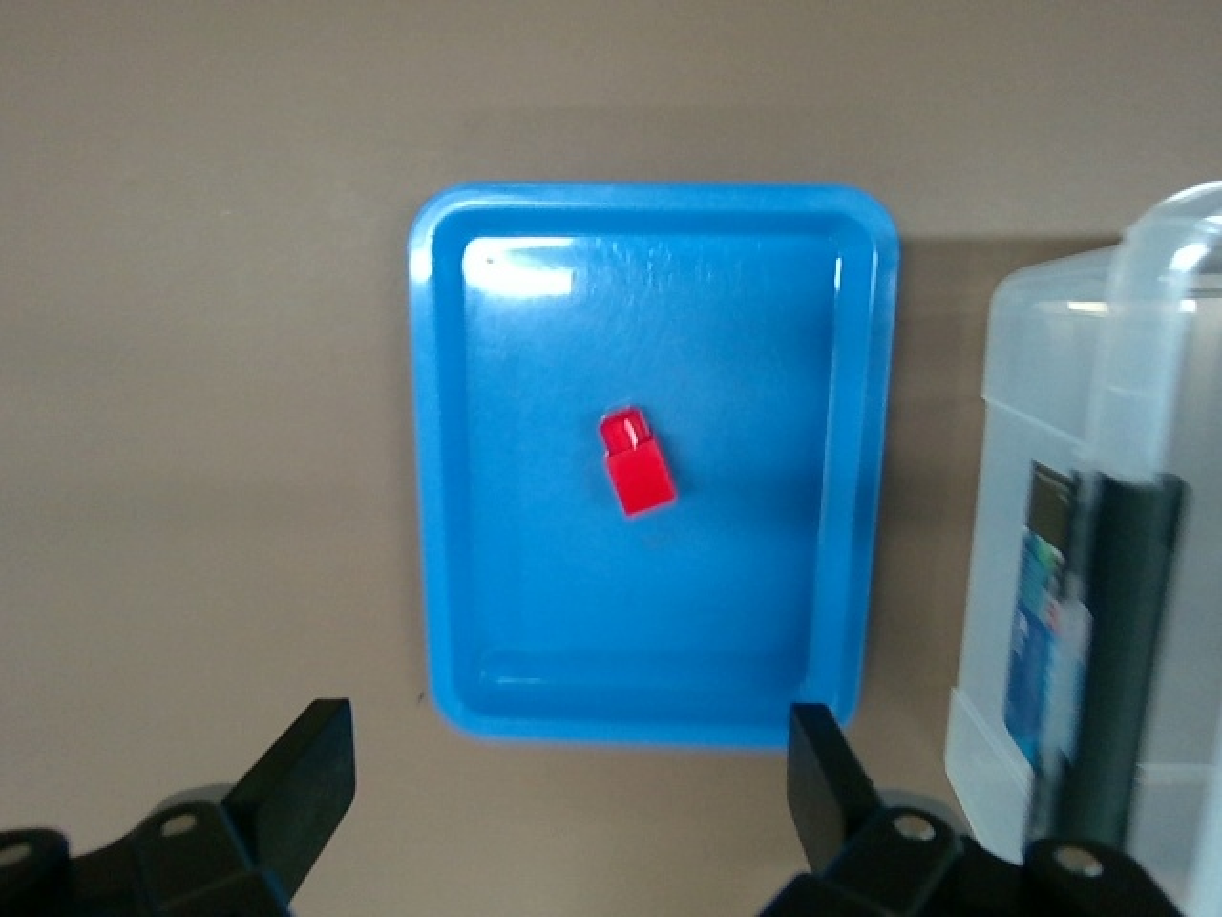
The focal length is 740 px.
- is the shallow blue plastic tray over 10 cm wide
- Yes.
